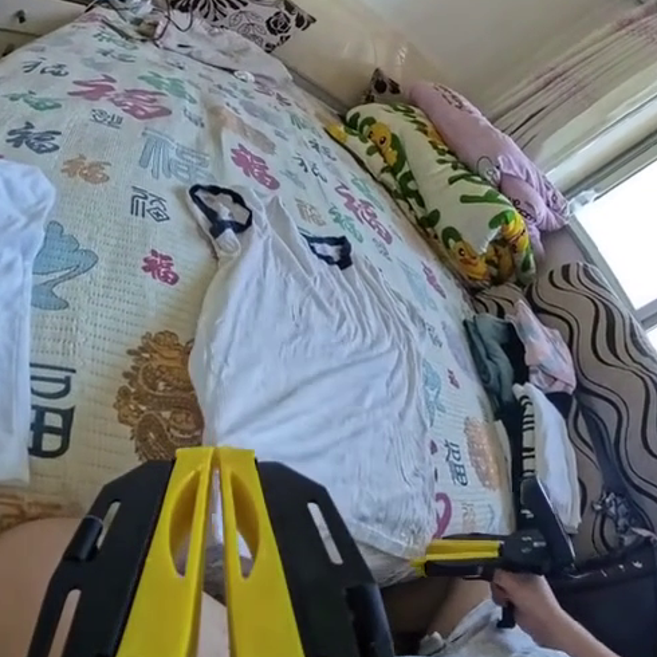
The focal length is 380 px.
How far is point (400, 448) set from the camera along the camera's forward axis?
21.88 inches

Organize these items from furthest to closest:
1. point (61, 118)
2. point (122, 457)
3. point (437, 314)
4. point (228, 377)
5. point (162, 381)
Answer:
point (437, 314) > point (61, 118) > point (228, 377) > point (162, 381) > point (122, 457)

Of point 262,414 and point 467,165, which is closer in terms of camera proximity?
point 262,414

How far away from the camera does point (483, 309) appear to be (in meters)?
1.467

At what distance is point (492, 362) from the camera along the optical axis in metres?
1.089

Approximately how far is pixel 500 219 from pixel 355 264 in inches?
32.80

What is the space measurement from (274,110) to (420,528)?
1.284 metres

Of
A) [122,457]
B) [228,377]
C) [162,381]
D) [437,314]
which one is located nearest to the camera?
[122,457]

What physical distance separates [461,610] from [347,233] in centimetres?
76.6

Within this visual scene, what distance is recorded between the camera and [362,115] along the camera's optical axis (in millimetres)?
1631

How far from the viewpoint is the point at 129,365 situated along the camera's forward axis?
31.3 cm

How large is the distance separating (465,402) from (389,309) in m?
0.297

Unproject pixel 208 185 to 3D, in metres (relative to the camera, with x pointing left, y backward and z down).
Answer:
(0.173, -0.569, -0.232)

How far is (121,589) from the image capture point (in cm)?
5.3

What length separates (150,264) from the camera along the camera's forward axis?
40.7 centimetres

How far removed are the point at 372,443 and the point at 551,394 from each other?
871 mm

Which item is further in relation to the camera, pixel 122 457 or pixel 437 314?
pixel 437 314

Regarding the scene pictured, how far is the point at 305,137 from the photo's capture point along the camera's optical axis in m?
1.211

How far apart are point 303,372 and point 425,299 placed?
0.638m

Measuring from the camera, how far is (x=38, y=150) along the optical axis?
1.317 ft

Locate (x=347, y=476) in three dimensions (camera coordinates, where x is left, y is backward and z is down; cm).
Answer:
(-2.9, -43.8, 17.5)

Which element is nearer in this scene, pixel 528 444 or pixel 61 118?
pixel 61 118

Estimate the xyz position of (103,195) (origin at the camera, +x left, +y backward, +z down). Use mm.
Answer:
(270, -425, -190)
